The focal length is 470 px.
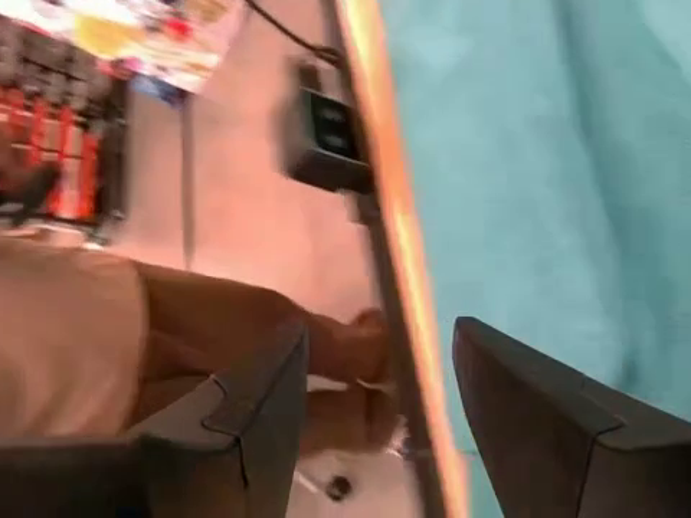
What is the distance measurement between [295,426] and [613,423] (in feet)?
0.18

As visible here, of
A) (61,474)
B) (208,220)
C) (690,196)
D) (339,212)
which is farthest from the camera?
(208,220)

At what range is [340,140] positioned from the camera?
269mm

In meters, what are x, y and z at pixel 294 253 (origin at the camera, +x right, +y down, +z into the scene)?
(-0.178, -0.017, 1.622)

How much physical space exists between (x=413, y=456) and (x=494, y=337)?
0.479 feet

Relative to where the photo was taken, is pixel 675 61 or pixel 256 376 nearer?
pixel 256 376

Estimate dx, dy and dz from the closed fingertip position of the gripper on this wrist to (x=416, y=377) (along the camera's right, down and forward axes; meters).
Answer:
(0.024, 0.038, 0.113)

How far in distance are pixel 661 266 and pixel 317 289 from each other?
4.446 feet

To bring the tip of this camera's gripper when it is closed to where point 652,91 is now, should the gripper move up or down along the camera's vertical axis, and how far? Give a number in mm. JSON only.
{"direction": "up", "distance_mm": 79}

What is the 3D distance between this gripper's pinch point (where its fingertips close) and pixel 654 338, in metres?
0.10

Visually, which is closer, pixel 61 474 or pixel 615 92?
pixel 61 474

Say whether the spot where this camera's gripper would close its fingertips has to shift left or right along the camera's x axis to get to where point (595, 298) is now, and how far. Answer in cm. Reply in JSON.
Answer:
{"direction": "right", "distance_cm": 8.0}

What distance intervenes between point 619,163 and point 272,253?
5.258ft

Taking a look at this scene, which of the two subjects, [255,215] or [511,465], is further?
[255,215]

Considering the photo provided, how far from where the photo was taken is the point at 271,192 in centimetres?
181.2

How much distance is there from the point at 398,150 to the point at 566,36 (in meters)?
0.10

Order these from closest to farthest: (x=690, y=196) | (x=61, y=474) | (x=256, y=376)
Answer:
1. (x=61, y=474)
2. (x=256, y=376)
3. (x=690, y=196)

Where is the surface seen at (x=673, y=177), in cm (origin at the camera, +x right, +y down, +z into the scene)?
(11.0, -2.7, 15.5)

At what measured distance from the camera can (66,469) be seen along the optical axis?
1.31 inches

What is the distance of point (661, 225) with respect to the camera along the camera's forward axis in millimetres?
155

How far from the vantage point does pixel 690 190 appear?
0.15 metres

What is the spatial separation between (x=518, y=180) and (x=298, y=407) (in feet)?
0.49

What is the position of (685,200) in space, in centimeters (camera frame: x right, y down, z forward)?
(11.1, -1.9, 15.2)

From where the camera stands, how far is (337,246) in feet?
4.76

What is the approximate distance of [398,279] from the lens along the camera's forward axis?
0.792 feet

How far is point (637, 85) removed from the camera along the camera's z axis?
0.17 metres

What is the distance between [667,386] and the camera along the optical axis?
14.7 cm
